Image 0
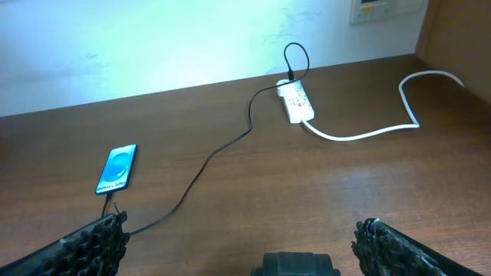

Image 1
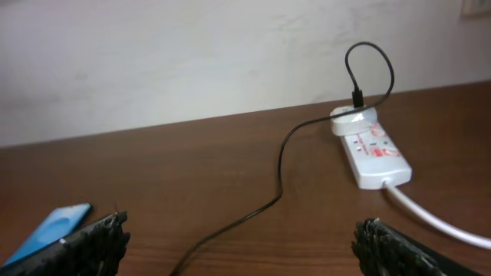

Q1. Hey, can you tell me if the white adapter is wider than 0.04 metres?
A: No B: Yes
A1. B

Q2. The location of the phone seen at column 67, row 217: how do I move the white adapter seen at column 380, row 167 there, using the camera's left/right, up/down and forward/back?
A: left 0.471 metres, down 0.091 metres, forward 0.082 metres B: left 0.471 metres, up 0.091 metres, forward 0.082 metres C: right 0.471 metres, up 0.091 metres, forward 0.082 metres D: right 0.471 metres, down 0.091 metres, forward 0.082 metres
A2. A

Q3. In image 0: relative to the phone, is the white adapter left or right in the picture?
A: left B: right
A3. B

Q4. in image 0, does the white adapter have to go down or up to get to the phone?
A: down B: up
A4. A

